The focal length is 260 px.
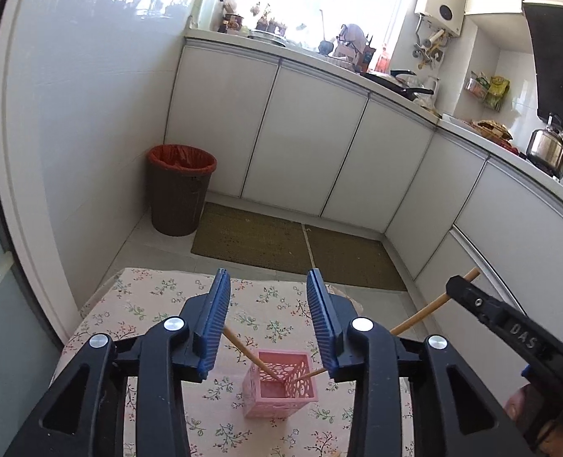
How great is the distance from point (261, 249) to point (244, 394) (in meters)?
0.76

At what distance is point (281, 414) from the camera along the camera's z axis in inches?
11.74

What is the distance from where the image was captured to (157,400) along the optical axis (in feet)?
0.15

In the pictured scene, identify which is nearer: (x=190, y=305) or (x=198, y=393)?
(x=190, y=305)

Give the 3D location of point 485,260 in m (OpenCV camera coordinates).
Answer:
(0.722, 0.123, 0.686)

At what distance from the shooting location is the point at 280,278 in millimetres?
954

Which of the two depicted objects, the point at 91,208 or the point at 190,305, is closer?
the point at 190,305

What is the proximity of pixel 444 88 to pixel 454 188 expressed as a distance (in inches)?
35.73

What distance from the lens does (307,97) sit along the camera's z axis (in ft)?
3.07

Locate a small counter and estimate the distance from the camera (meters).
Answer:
(171, 287), 0.444 meters

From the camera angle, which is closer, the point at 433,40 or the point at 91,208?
the point at 91,208

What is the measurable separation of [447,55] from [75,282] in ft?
7.40

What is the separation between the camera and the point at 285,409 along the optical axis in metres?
0.28

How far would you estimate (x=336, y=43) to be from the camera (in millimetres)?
1251

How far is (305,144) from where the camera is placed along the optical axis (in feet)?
3.46

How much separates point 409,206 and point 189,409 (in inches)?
49.13

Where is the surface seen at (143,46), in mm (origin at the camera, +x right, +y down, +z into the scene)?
(-375, -493, 490)

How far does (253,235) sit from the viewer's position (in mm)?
1121
